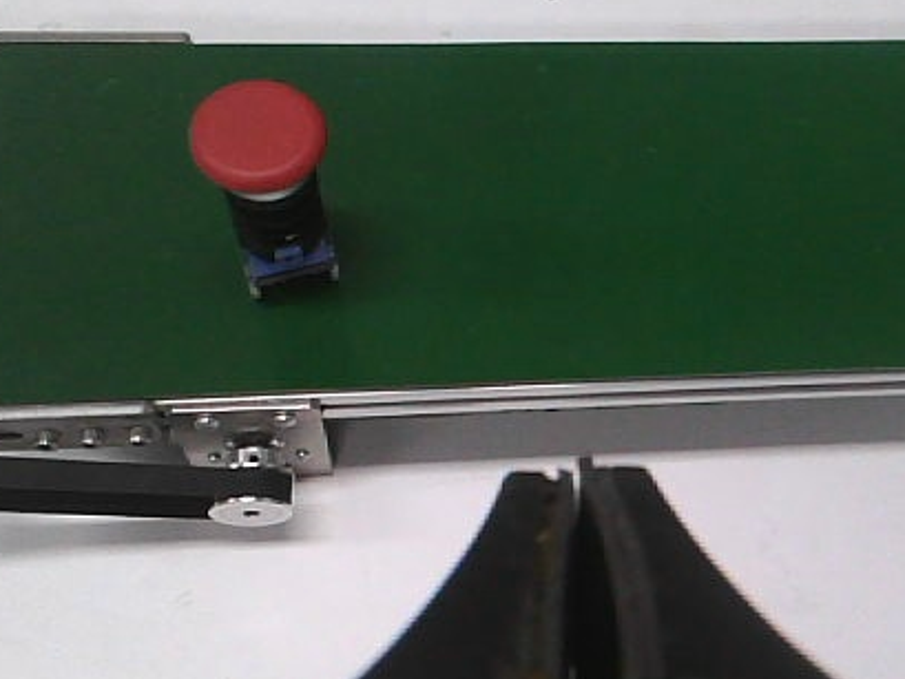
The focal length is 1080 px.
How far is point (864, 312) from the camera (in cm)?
38.4
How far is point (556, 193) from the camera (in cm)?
39.8
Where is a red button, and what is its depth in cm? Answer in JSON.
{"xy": [255, 131], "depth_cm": 30.7}
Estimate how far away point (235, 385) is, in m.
0.35
